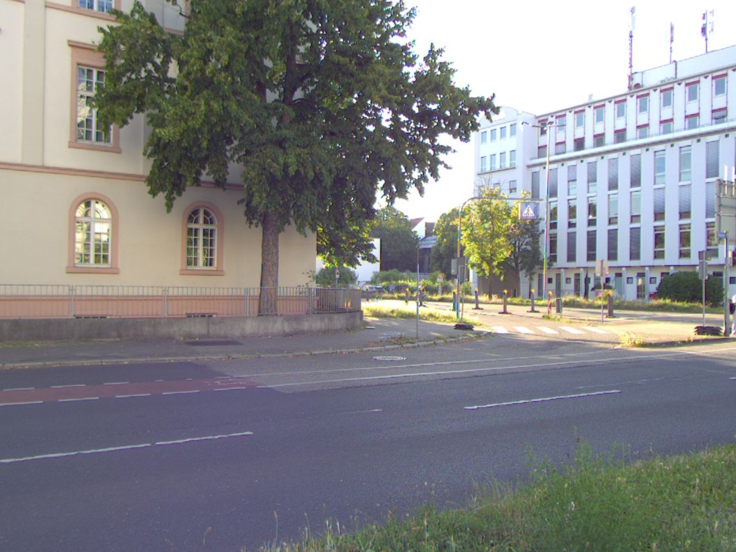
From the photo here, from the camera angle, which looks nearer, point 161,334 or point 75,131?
point 161,334

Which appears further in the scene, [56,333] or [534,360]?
[56,333]

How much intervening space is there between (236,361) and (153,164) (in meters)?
7.94

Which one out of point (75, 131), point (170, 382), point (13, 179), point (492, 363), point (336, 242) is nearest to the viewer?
point (170, 382)

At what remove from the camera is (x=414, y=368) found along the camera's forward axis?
36.3 feet

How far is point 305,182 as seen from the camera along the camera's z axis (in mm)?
16646

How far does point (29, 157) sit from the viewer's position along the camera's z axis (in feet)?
58.4

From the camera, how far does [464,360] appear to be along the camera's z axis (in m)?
12.7

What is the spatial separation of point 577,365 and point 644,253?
182 ft

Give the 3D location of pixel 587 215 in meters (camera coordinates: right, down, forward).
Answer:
(24.58, -6.55, 69.25)

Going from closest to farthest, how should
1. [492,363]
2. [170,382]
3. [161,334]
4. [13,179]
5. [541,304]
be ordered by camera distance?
[170,382], [492,363], [161,334], [13,179], [541,304]

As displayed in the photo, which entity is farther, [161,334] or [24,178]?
[24,178]

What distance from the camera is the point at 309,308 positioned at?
68.2ft

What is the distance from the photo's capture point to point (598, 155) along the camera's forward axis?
218ft

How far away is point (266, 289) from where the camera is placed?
18972mm

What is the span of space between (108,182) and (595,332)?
687 inches

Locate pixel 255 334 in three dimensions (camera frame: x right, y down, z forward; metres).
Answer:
(-3.18, 1.58, 16.85)

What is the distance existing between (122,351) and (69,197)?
25.4 ft

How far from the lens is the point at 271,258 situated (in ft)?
62.1

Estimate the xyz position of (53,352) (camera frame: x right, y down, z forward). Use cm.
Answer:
(-662, 155, 1234)

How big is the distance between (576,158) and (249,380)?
65.6m

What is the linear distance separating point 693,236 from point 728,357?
5073cm

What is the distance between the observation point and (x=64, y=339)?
14373 millimetres
